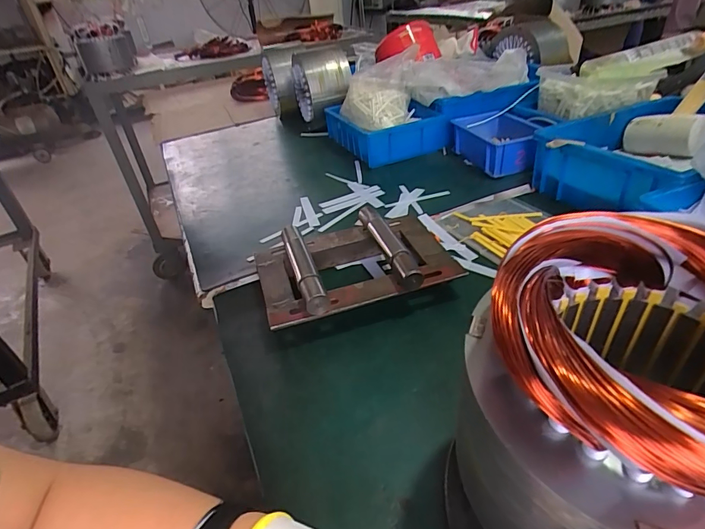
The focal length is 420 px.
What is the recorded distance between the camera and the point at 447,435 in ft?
0.99

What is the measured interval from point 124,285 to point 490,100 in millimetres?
1863

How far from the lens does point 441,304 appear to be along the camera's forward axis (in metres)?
0.42

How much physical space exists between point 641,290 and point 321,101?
29.56 inches

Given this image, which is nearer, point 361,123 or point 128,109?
point 361,123

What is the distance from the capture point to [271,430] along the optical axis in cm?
32.7

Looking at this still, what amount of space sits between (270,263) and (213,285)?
0.07 metres

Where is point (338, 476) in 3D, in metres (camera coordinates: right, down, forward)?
(-0.010, 0.151, 0.294)

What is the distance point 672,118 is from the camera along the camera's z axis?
1.822 ft

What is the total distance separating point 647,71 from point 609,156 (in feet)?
0.93

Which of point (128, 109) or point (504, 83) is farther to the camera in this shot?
point (128, 109)

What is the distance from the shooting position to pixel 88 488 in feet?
0.92

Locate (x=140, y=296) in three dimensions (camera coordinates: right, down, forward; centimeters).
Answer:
(-96.6, 14.5, 189.5)

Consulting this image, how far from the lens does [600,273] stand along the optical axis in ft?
0.71

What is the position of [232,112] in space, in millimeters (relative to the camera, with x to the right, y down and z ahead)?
(-335, -422, 1155)

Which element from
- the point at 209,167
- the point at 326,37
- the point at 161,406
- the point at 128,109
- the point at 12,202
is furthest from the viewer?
the point at 128,109

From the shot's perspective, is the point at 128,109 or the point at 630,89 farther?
the point at 128,109

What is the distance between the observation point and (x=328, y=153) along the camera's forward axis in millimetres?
792

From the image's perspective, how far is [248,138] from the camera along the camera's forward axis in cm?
92.4

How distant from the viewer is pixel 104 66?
4.686ft

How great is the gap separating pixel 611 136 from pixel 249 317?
572mm

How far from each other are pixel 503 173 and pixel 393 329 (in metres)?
0.35

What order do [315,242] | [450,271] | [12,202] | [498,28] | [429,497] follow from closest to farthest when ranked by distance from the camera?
[429,497]
[450,271]
[315,242]
[498,28]
[12,202]
